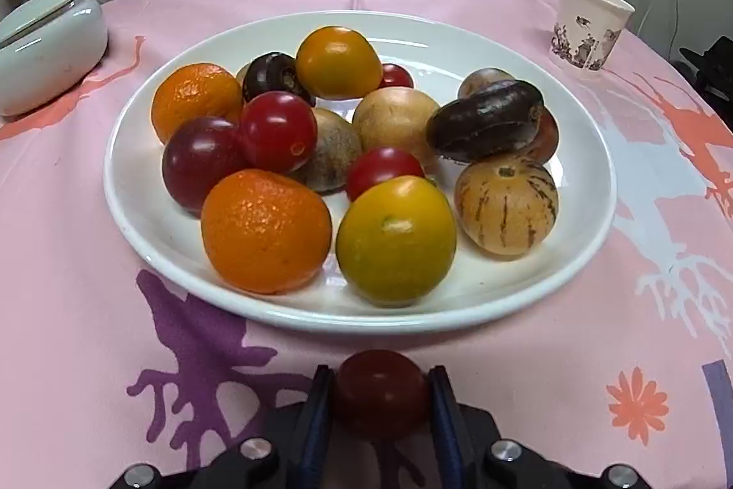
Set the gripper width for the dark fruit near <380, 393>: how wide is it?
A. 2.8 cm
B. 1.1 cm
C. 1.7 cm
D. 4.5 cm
A
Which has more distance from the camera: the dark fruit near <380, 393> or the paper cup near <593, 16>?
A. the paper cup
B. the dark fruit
A
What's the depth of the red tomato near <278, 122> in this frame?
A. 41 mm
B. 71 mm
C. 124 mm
C
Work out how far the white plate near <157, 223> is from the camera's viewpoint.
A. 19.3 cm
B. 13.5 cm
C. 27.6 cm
B
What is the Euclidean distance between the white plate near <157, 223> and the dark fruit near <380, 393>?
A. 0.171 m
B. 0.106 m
B
